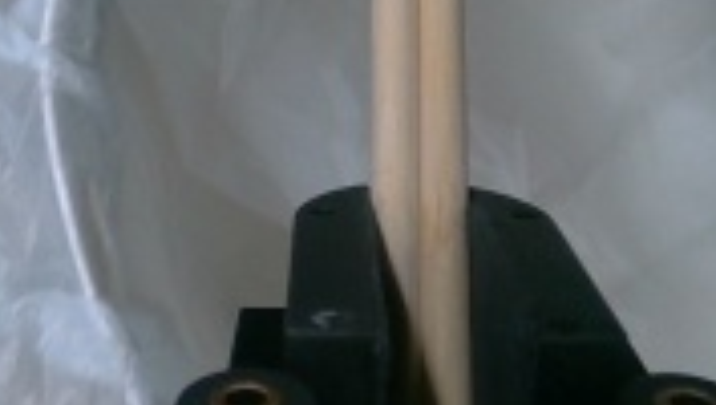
Q: For this image, determine the depth of the spot at pixel <495, 164>. Answer in meters. Digits only.
A: 0.365
Q: Tell me if the spot at pixel <123, 269> is beyond 0.08 metres from the camera.
A: yes
Q: How far is the spot at pixel <151, 390> from where the picture was taken, in meters? Digits only.
A: 0.148
Q: Where along the depth axis is the spot at pixel <612, 378>, counting from the camera, in meters? Digits only.
A: 0.076
Q: At what distance from the camera does the spot at pixel <414, 151> appear, in meters? Digits only.
A: 0.110
Q: is the spot at pixel <479, 301> closer than 0.05 metres to the camera
A: no
Q: So how far away from us is the spot at pixel <135, 386> in this picture, in meters? Digits only.
A: 0.148
